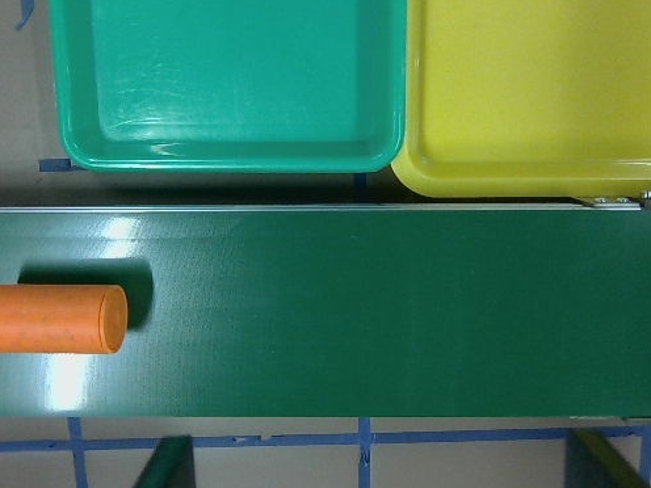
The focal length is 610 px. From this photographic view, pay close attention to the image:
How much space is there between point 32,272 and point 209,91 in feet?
0.590

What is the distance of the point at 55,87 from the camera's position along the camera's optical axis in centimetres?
44.0

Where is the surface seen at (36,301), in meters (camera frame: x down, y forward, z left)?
(0.037, 0.399, 0.188)

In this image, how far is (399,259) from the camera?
1.358 feet

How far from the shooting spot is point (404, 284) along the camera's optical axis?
0.417 m

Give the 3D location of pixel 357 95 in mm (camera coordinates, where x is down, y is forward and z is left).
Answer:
(-111, 451, -24)

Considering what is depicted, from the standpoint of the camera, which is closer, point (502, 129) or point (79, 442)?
point (502, 129)

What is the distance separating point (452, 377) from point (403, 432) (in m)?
0.111

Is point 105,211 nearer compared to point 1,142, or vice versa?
point 105,211

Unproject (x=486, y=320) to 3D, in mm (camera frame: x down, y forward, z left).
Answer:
(53, 421, -111)

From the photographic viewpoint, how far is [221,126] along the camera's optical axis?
46.0 centimetres

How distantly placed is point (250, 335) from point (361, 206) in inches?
4.68

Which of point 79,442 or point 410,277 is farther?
point 79,442

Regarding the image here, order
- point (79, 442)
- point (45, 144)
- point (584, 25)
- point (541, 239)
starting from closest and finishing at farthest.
point (541, 239) < point (584, 25) < point (45, 144) < point (79, 442)

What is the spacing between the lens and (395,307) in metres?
0.421

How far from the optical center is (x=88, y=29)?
1.463 feet

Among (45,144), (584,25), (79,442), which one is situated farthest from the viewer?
(79,442)

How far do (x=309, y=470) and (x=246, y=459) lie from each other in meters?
0.054

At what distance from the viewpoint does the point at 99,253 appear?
420 millimetres

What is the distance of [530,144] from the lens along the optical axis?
0.461 m

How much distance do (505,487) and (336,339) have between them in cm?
22.8

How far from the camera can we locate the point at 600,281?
413mm

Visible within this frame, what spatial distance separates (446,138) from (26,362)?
34.7cm
